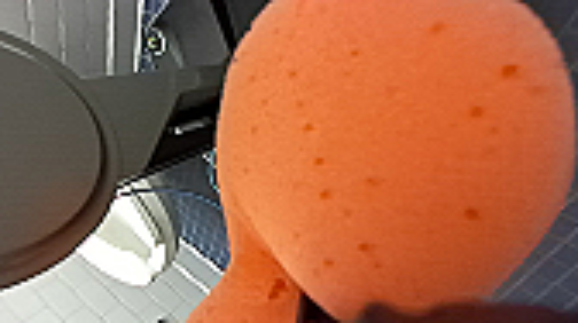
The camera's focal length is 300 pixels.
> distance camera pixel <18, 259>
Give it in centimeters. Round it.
14 cm
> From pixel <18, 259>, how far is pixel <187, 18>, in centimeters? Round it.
60 cm
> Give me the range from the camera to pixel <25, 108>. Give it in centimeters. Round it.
15 cm
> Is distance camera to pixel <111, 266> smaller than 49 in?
Yep
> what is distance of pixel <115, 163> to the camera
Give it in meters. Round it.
0.18 m
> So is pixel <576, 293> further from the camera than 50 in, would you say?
Nope
